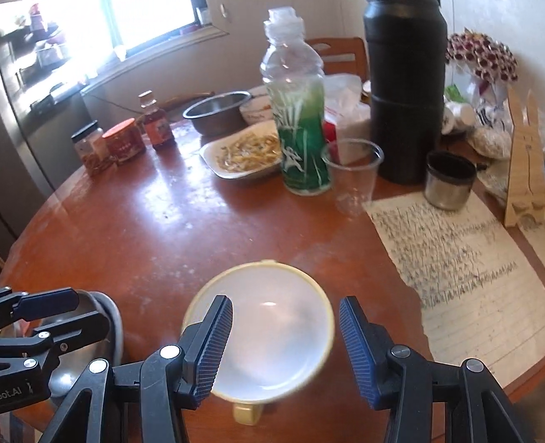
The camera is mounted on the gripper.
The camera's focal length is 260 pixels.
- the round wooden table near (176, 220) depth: 360 millimetres
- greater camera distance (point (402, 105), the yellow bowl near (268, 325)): point (402, 105)
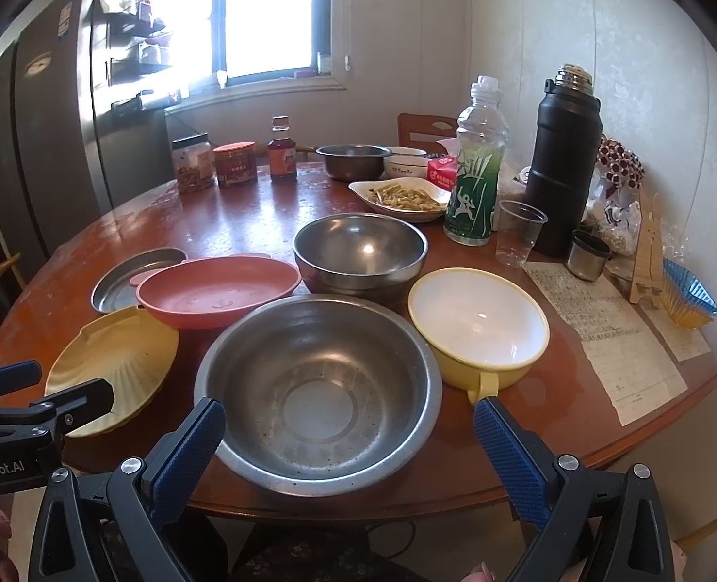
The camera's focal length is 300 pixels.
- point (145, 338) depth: 225 millimetres
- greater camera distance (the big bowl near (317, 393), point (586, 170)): point (586, 170)
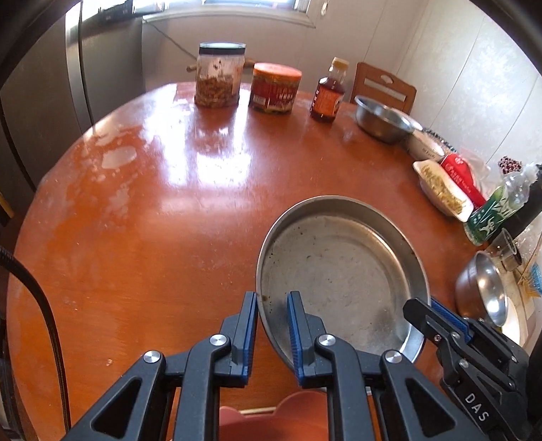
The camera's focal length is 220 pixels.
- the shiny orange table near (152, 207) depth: 224 millimetres
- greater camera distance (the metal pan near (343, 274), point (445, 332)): the metal pan near (343, 274)
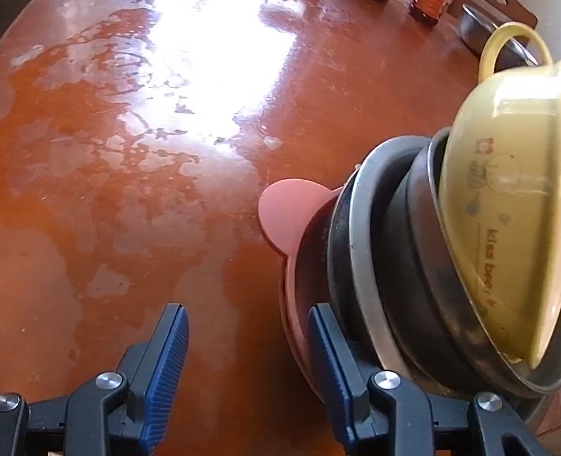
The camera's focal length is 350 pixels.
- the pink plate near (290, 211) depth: 153 millimetres
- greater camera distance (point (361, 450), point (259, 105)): point (259, 105)
